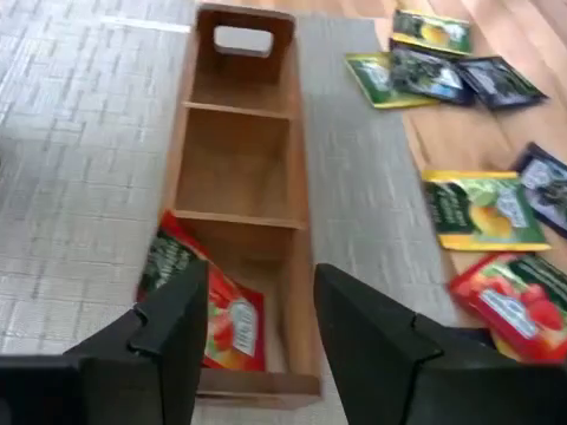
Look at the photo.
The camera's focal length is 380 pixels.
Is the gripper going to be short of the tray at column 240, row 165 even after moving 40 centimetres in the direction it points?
no
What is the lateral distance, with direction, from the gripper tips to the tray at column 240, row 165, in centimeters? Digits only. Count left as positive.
0.7
